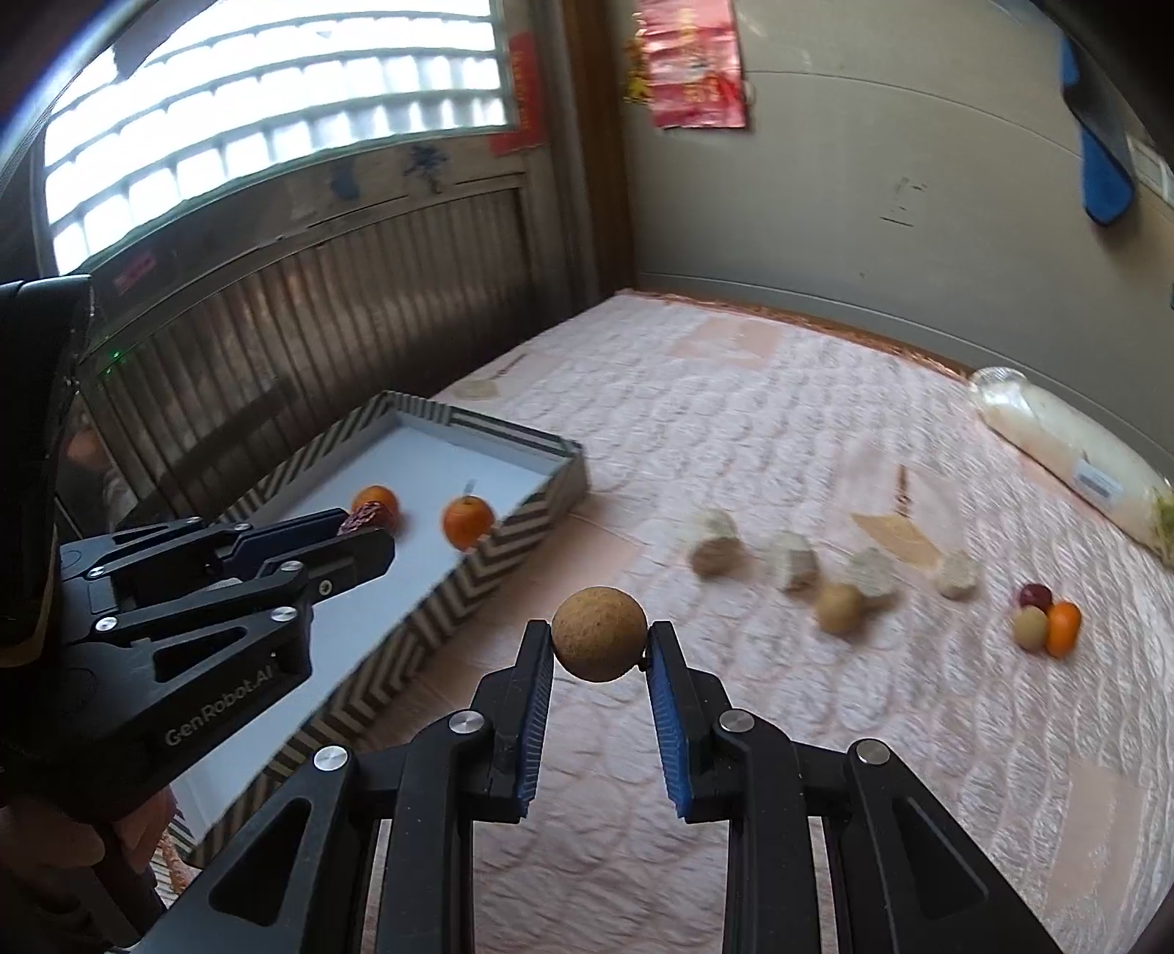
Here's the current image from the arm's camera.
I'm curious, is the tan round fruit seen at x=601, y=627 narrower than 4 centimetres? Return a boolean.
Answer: true
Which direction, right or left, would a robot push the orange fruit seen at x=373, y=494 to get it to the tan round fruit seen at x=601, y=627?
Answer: right
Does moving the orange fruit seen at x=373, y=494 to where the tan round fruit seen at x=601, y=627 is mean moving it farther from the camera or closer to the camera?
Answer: closer
